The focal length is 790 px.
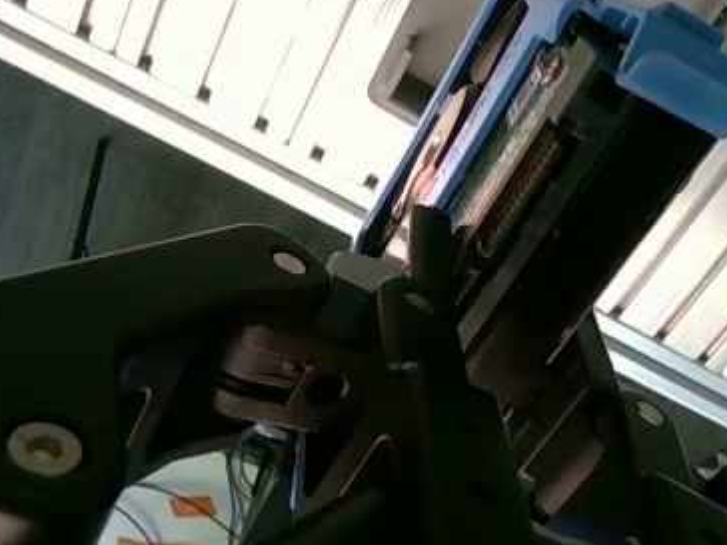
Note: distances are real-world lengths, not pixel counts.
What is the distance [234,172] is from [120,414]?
479 mm

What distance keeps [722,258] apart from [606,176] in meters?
0.464

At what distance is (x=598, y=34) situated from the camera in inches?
5.30

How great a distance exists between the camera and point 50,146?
4.795ft

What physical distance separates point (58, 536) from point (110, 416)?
0.043 feet

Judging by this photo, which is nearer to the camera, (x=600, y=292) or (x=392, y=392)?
(x=392, y=392)

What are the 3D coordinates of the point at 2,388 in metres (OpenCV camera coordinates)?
(-0.033, 0.011, 0.075)

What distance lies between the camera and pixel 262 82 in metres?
0.520

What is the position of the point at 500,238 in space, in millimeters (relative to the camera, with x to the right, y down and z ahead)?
(23, -6, 132)

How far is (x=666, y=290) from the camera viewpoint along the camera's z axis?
0.547 m

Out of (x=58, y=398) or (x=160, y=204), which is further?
(x=160, y=204)

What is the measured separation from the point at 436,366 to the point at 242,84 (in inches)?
17.62

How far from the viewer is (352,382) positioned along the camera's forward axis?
0.112 meters

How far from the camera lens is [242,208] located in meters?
1.472

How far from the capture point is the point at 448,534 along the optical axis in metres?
0.076

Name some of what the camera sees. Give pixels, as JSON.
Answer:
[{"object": "disk", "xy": [528, 134]}]

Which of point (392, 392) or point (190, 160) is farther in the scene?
point (190, 160)

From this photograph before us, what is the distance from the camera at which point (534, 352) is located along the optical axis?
12.6 cm
